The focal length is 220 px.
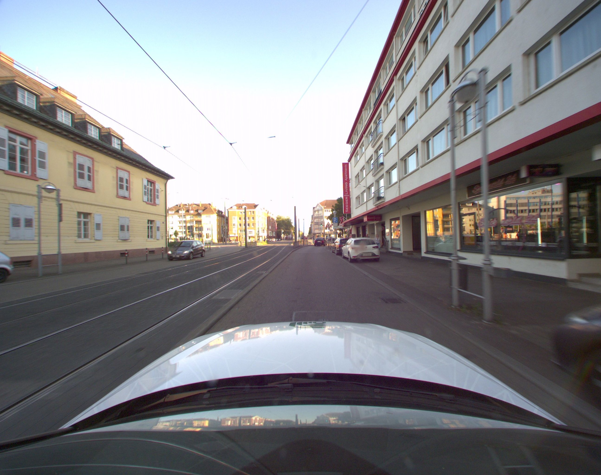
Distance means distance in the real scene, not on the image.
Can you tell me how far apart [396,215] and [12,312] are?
17998 mm

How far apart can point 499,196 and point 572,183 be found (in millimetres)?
2413

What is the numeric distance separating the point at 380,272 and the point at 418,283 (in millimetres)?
2366

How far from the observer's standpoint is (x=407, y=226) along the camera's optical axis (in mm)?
15795

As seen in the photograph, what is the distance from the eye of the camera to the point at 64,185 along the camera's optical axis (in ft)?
50.1

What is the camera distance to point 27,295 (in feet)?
22.9

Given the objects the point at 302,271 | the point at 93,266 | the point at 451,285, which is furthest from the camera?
the point at 93,266

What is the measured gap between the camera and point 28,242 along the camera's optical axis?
1321 cm

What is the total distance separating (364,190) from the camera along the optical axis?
26.6 m

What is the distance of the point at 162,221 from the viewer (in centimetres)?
2546

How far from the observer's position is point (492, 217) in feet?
27.0

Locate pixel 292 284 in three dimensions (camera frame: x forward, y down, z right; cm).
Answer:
(731, 154, -38)

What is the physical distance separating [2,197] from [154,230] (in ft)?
39.6

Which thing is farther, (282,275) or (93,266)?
(93,266)

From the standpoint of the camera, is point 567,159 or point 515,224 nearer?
point 567,159

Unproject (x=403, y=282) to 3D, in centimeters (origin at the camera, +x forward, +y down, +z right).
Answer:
(717, 146, 316)

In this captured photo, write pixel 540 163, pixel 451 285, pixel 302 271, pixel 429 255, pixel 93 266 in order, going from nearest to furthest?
pixel 451 285
pixel 540 163
pixel 302 271
pixel 429 255
pixel 93 266

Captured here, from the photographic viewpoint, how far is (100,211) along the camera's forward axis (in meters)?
17.8

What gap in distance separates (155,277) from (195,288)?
11.8ft

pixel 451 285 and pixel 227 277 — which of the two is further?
pixel 227 277

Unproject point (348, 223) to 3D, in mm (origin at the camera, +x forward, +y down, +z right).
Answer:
(28754, -1556, 5554)

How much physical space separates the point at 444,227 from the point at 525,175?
778 centimetres

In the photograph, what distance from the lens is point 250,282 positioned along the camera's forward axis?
7358 mm
